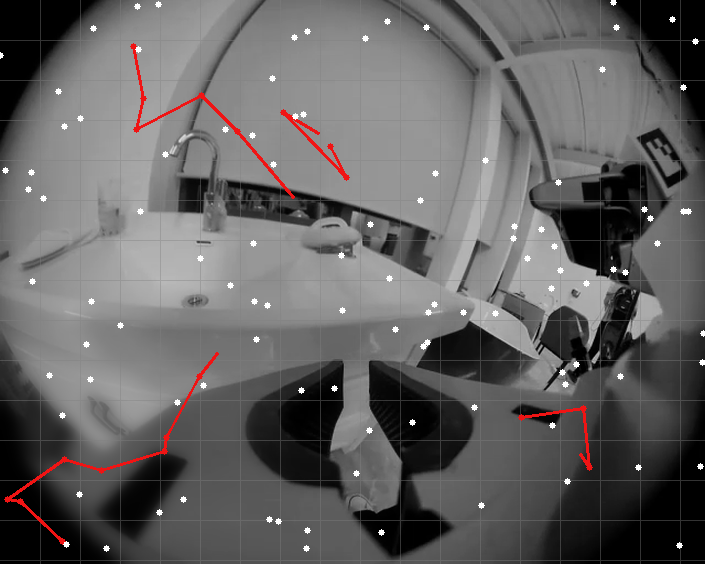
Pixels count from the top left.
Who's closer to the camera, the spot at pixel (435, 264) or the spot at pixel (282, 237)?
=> The spot at pixel (282, 237).
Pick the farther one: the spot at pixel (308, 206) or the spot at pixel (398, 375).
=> The spot at pixel (308, 206).
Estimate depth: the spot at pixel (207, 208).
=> 33.8cm.
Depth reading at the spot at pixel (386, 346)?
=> 18.2cm.
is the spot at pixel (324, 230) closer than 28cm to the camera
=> Nope.
